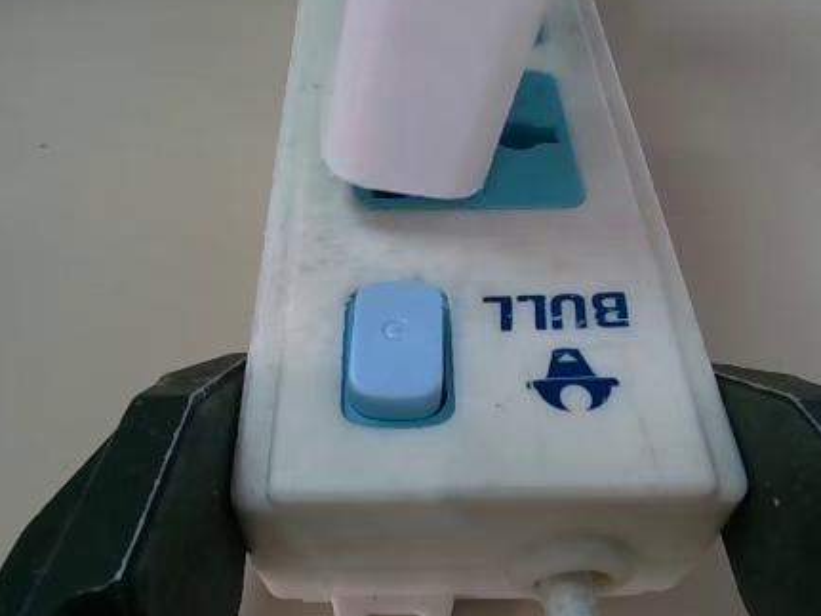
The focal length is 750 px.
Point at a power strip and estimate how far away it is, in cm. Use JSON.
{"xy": [583, 454], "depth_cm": 8.0}
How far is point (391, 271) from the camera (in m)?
0.096
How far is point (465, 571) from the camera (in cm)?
8.6
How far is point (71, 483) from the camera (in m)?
0.066
